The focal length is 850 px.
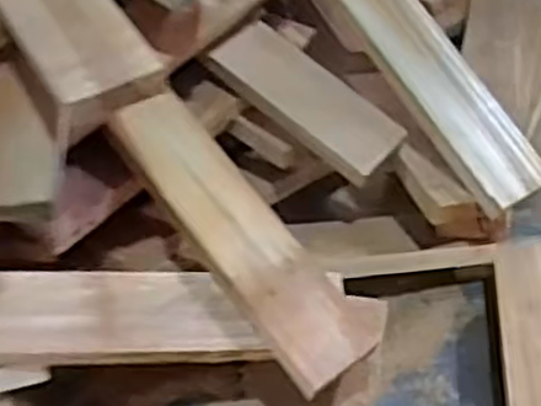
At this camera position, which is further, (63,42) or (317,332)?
(317,332)

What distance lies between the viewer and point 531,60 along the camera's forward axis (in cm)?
91.5

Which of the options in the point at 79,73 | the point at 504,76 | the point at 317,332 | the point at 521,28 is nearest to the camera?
the point at 79,73

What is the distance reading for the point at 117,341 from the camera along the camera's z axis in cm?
56.5

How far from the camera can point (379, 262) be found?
26.61 inches

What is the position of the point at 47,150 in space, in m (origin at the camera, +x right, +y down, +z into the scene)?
(-0.143, -0.033, 0.554)

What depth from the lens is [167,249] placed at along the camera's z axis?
2.175 feet

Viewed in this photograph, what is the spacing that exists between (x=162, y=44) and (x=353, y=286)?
23.9cm

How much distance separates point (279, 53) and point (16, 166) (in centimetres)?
24.6

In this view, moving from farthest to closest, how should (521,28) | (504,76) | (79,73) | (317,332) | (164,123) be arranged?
(521,28)
(504,76)
(164,123)
(317,332)
(79,73)

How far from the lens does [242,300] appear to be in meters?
0.571

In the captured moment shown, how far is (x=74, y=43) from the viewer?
508mm

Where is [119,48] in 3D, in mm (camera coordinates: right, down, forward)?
(-88, -90, 502)

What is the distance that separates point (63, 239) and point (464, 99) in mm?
320

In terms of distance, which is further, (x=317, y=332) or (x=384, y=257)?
(x=384, y=257)

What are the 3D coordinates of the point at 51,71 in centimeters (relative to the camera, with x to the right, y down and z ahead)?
(-12.7, -7.6, 50.3)

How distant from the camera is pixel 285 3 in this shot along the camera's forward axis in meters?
0.915

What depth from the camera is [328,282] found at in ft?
1.924

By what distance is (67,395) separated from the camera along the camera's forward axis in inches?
26.98

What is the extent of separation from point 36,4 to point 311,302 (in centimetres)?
26.1

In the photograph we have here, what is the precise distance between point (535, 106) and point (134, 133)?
0.457 m

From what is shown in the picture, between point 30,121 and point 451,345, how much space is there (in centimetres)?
36.2
